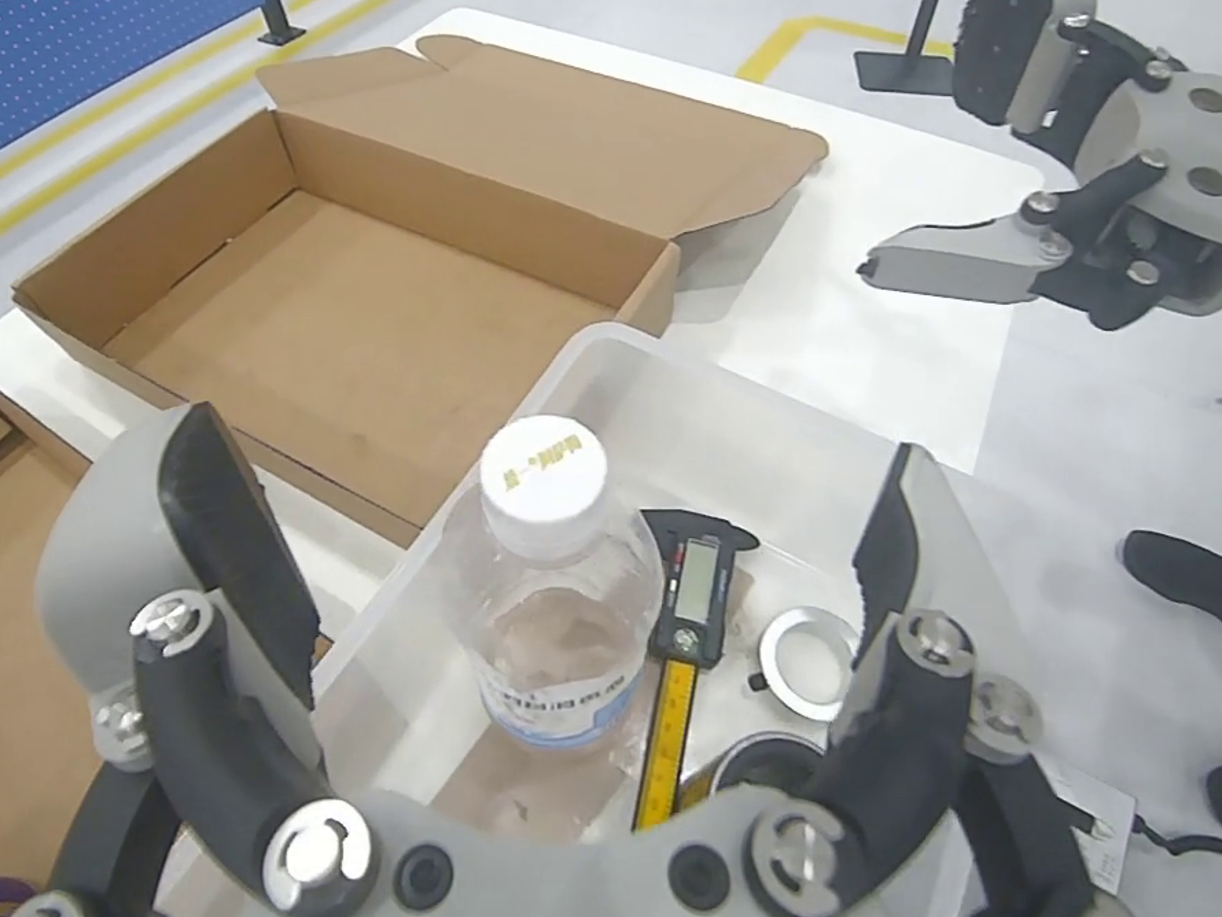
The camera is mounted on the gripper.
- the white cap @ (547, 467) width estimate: 1.1 inches.
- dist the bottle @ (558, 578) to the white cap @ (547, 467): 1.3 inches.
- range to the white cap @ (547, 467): 5.8 inches.
